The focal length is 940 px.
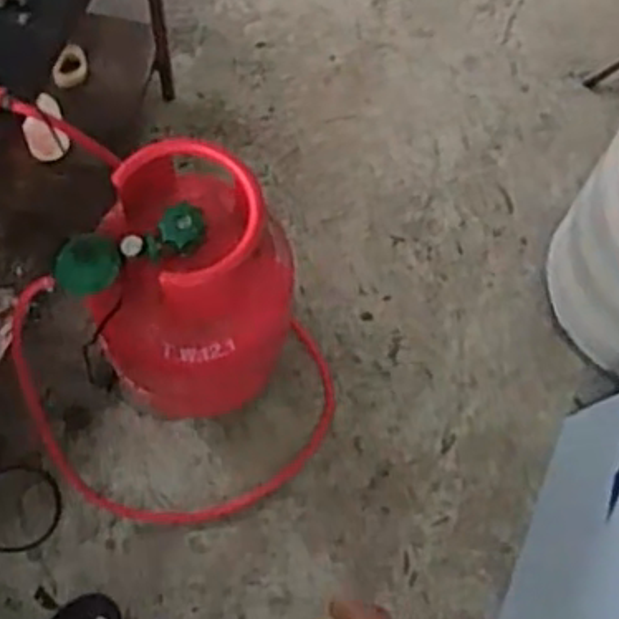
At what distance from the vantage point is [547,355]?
1.697 meters

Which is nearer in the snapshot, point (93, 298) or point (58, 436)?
point (93, 298)

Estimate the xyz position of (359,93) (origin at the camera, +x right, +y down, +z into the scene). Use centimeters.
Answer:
(10.0, -43.2, 187.9)

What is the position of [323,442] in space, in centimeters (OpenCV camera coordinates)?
(2.0, 21.9, 160.3)

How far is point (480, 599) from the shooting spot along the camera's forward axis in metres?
1.563

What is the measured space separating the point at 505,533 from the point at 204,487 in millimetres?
484

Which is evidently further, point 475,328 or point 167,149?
point 475,328

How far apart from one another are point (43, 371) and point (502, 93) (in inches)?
40.61

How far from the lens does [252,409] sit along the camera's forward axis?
1.637m

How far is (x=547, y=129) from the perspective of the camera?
1.843 m

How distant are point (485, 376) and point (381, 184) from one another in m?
0.406

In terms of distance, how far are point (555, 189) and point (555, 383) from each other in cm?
36.4

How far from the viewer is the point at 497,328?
1.715 m

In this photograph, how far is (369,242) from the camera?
1.762m

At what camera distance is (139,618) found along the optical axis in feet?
4.833

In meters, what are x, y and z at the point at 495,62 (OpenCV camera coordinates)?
(0.371, -0.499, 1.919)

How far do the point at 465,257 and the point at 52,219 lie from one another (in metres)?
0.765

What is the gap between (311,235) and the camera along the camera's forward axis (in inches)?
68.57

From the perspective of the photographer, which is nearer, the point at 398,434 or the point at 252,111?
the point at 398,434

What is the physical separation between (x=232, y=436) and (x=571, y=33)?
1.088 m

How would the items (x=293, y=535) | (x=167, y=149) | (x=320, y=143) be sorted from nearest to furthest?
(x=167, y=149) → (x=293, y=535) → (x=320, y=143)

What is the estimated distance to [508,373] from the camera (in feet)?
5.527

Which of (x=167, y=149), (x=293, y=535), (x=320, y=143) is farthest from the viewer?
(x=320, y=143)
